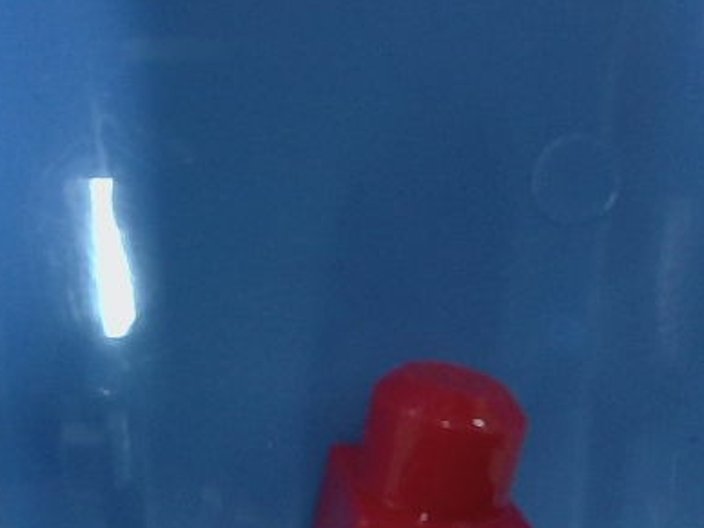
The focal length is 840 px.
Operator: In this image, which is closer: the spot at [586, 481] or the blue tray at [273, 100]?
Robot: The blue tray at [273, 100] sits closer.
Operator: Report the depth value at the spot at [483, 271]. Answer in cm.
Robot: 15.3 centimeters.
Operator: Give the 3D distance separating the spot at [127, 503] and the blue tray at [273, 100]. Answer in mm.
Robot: They're about 77 millimeters apart.
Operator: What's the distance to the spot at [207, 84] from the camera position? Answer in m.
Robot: About 0.138 meters.
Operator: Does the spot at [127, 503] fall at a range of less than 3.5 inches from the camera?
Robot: No.
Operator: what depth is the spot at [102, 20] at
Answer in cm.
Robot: Looks like 13.3 centimeters.
